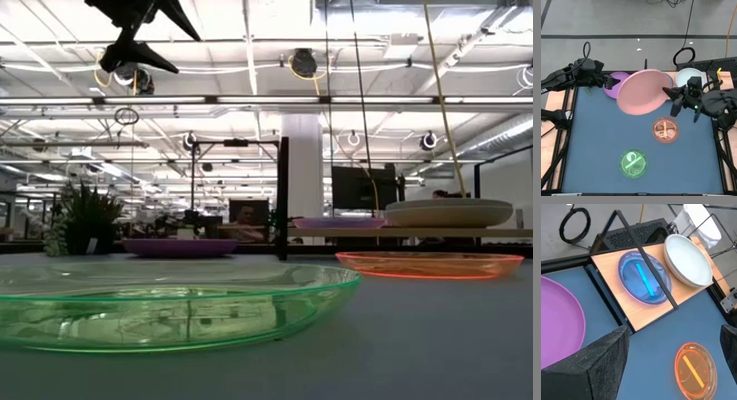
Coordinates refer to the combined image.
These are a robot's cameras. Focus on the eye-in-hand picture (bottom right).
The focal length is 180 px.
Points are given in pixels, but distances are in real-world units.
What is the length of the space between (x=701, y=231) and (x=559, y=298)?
4.394ft

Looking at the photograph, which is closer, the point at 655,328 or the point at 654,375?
the point at 654,375

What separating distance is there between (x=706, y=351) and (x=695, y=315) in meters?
0.12

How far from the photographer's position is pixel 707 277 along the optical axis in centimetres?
55.1

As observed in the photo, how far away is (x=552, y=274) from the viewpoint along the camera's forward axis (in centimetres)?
40.3

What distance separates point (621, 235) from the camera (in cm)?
95.2

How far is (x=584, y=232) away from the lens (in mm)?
1443

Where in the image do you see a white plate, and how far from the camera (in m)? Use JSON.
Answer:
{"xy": [688, 258], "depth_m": 0.566}

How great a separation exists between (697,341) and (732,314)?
0.719 feet

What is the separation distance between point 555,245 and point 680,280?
120.4 centimetres

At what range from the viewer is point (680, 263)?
0.53 metres

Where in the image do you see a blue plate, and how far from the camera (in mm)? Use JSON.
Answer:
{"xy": [644, 277], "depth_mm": 458}

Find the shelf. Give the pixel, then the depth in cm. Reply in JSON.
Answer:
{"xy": [649, 307], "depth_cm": 43.5}

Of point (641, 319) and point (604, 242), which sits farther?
point (604, 242)

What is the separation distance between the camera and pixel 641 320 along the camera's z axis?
1.336 feet

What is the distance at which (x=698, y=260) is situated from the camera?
58.6 cm

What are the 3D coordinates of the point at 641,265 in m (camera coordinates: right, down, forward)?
(0.007, -0.097, 0.471)

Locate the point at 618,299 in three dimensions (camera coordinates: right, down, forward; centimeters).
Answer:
(-4.5, -0.4, 39.9)

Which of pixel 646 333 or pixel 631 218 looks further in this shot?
pixel 631 218

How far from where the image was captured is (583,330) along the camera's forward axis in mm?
358
